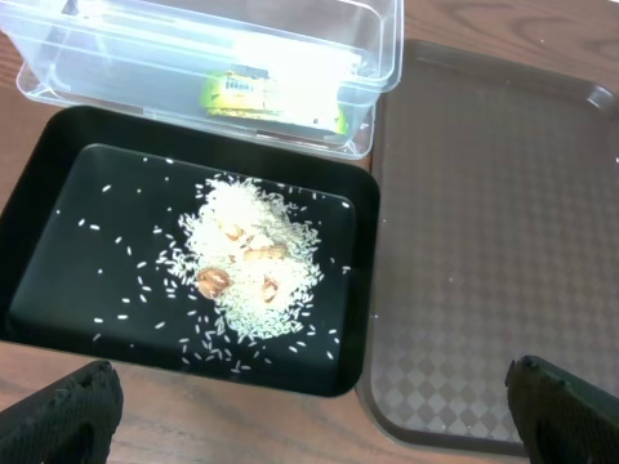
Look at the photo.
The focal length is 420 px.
1. If I wanted my jaws lined up with the black tray near (38, 294), how far would I slide sideways?
It comes to 20.6cm to the left.
2. gripper pushed 40cm where it points... still short of the black tray near (38, 294)? Reply YES or NO.
NO
